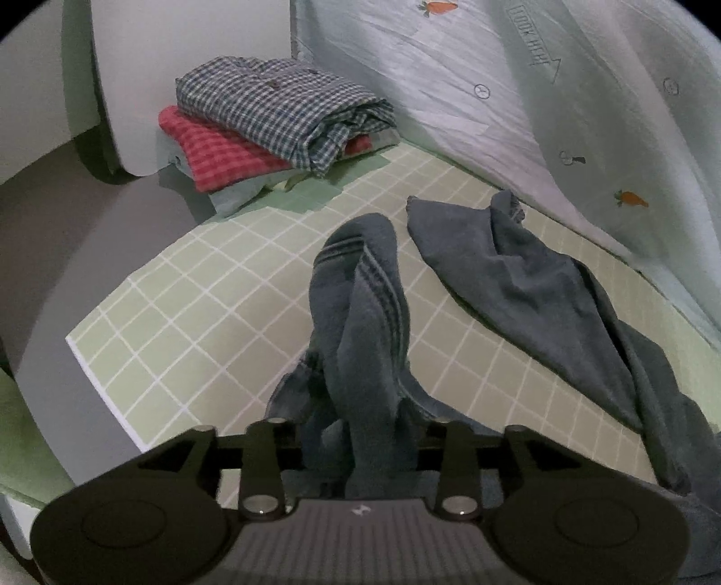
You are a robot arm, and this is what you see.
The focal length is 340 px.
**Question:** Compute the depth of the spot at pixel x=491, y=73 in camera coordinates. (in inches) Leave out the unit.
**Answer:** 16.8

**Question:** Tell me whether the spot at pixel x=122, y=484 is closer to the camera than the spot at pixel x=560, y=288.
**Answer:** yes

**Question:** Tell me the distance between the spot at pixel x=122, y=484 and the spot at pixel x=565, y=119. (in inches) Leave out the unit.
**Answer:** 26.0

**Question:** Estimate how far from the lens the spot at pixel x=289, y=213 is. (in inches) Leave out the unit.
**Answer:** 15.6

**Question:** Distance from the spot at pixel x=271, y=46 to the spot at pixel x=491, y=73 in inches? Leave out the unit.
**Answer:** 16.2

**Question:** how far away is the spot at pixel x=512, y=101 from the camera in this shot
(in inches) Leave out the unit.
**Answer:** 17.6

**Question:** need distance the spot at pixel x=289, y=213 to the spot at pixel x=512, y=101
(in inches) Leave out the unit.
**Answer:** 17.3

